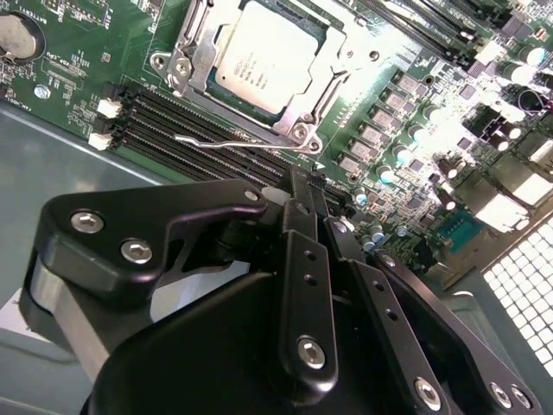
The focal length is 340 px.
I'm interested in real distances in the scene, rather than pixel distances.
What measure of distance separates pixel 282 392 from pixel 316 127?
0.486ft

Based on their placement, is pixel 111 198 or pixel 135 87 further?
pixel 135 87

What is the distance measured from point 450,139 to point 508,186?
0.04 m

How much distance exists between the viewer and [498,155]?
19.5cm

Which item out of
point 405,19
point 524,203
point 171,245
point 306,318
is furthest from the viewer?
point 524,203

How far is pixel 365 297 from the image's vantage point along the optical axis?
0.09 metres

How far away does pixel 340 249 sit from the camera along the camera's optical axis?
0.364 feet

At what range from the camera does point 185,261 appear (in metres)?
0.10

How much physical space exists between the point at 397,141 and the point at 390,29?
0.06m

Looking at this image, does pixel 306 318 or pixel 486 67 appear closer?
pixel 306 318

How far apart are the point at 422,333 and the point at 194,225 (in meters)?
0.07

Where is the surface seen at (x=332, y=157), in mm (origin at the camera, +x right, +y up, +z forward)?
(33, 28, 201)

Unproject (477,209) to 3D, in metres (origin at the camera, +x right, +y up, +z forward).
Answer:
(0.110, -0.002, 0.185)

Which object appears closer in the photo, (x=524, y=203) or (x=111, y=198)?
(x=111, y=198)

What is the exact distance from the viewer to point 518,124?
185 millimetres

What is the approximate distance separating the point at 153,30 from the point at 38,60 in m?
0.07

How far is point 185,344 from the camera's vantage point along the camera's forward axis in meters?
0.06

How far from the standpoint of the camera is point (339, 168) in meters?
0.20

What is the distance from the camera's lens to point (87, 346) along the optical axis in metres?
0.06

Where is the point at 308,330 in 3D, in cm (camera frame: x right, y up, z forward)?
(0.7, -2.5, 6.8)

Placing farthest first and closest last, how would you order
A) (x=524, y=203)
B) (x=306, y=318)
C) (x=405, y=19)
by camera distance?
(x=524, y=203) > (x=405, y=19) > (x=306, y=318)

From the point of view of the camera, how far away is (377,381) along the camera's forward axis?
0.234ft

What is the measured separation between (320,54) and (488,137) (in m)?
0.10
